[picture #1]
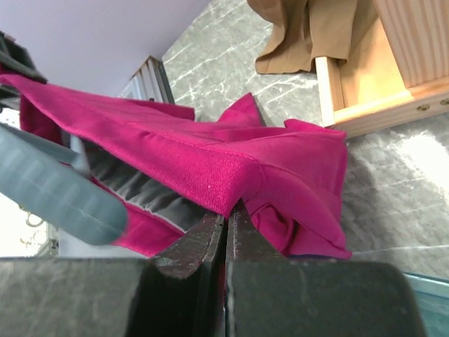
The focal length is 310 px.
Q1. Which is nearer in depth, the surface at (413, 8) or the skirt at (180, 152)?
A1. The skirt at (180, 152).

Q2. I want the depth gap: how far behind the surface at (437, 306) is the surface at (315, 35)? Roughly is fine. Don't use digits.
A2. Five inches.

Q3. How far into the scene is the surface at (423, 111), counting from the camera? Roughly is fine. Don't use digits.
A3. Thirteen inches.

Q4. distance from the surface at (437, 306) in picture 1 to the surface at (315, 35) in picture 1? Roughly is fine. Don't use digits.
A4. Fourteen inches.

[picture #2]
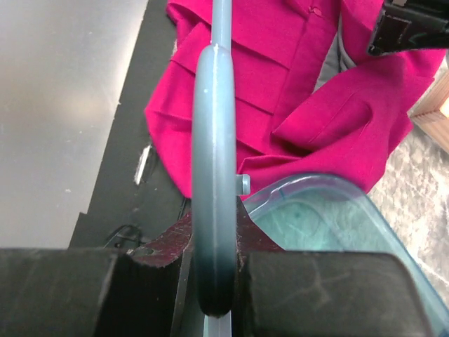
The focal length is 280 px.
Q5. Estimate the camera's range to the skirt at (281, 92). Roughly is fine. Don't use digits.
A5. Thirteen inches.

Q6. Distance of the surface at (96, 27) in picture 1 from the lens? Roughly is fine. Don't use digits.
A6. Twenty-eight inches.

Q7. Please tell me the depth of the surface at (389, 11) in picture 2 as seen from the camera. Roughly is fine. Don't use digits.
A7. Nine inches.

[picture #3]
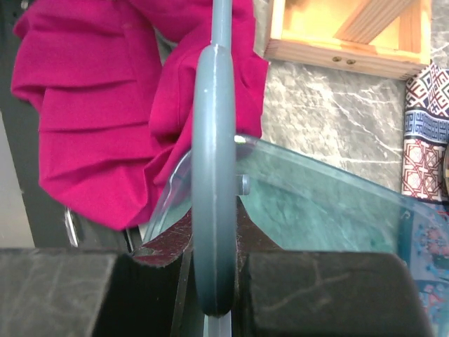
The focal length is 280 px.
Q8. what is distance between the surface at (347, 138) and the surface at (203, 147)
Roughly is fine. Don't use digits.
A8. Sixteen inches.

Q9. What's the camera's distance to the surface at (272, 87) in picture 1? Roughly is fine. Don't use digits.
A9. Twenty inches.

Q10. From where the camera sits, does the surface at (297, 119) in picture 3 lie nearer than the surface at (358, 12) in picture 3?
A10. No.

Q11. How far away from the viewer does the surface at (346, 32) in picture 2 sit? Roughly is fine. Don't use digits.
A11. Twelve inches.

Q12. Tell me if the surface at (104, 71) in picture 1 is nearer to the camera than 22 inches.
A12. No.

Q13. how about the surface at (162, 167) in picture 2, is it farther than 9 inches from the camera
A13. Yes.

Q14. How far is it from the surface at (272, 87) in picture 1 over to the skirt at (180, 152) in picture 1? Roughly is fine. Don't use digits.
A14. Sixteen inches.

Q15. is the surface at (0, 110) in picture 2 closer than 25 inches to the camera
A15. Yes.

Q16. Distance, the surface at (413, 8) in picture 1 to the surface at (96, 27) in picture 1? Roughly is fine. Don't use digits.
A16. Twenty-seven inches.

